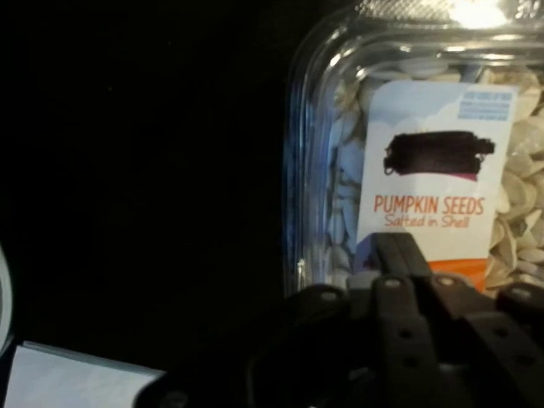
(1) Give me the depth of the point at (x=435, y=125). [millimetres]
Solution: 155 mm.
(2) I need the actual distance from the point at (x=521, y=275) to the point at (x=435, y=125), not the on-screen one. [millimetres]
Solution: 83 mm.
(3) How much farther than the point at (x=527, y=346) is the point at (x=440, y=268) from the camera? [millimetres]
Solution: 79 mm.
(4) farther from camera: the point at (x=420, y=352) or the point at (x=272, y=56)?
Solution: The point at (x=272, y=56).
